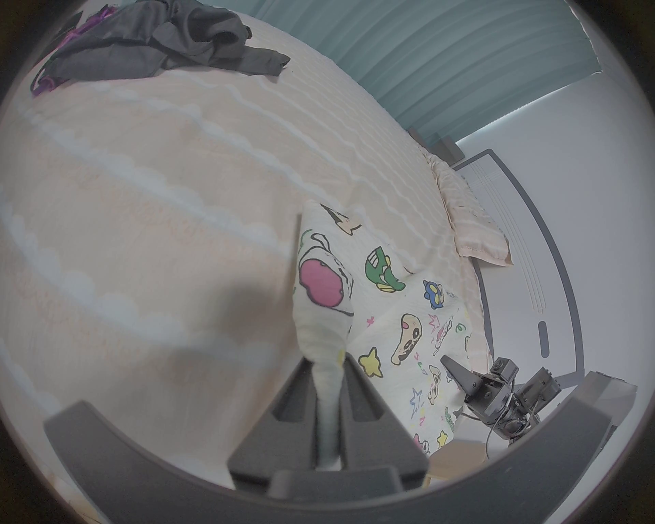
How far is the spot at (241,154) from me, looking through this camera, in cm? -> 12.9cm
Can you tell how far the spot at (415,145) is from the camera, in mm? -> 831mm
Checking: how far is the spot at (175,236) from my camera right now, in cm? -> 8.4cm
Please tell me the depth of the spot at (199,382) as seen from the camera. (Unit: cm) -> 6.9cm
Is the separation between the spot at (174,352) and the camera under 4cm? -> no
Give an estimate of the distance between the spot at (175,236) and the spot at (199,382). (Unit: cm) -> 8.3cm
